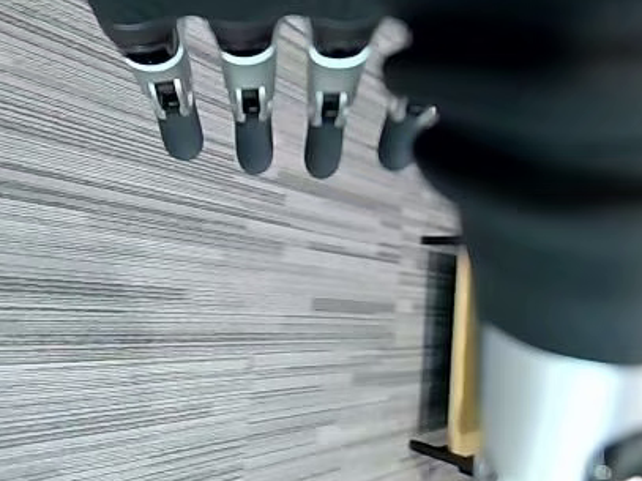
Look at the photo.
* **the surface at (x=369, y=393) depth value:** 46.0 in
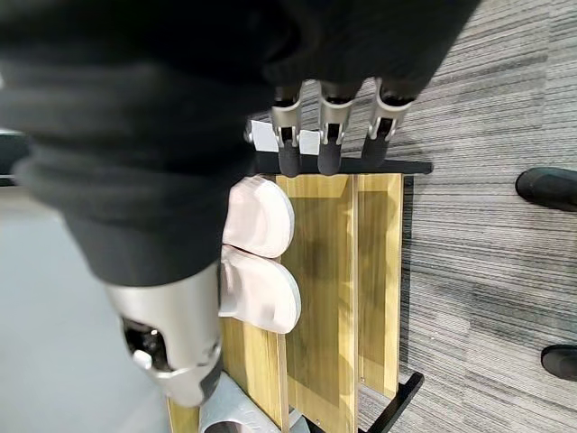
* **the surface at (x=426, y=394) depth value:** 28.6 in
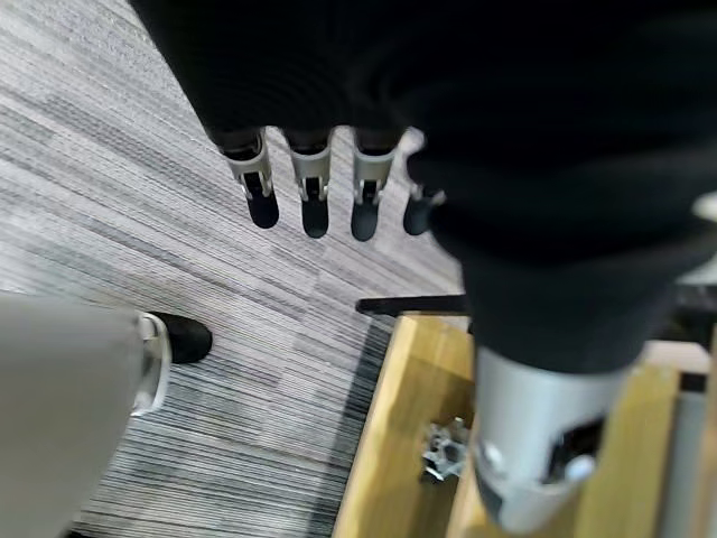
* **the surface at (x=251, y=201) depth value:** 6.6 in
